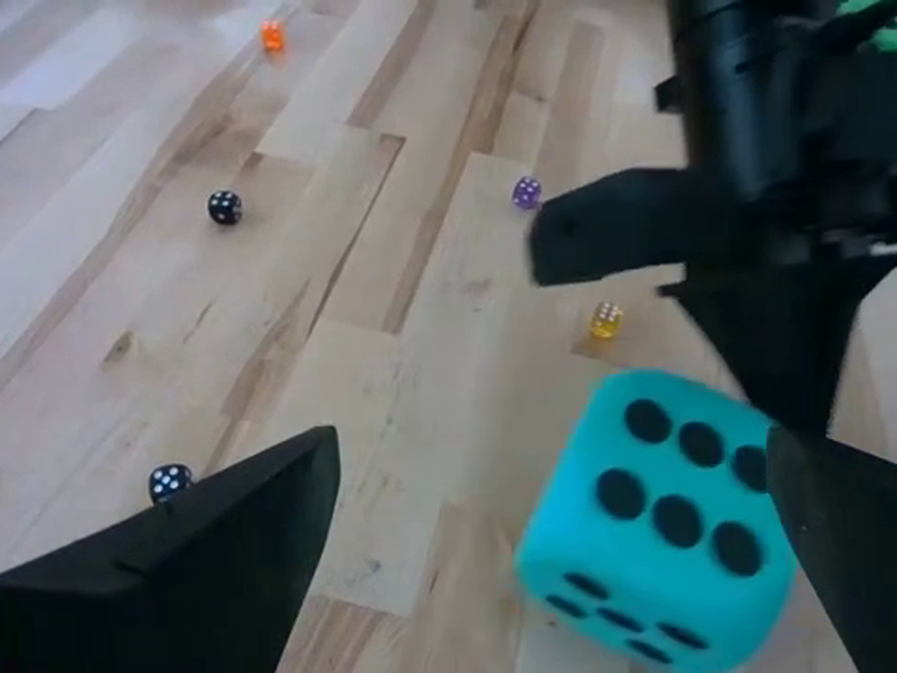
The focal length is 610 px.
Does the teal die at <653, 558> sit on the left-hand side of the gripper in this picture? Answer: No.
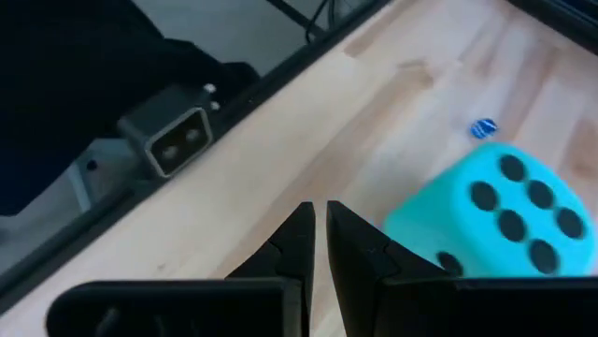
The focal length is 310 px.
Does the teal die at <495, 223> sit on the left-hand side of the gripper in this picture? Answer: No.
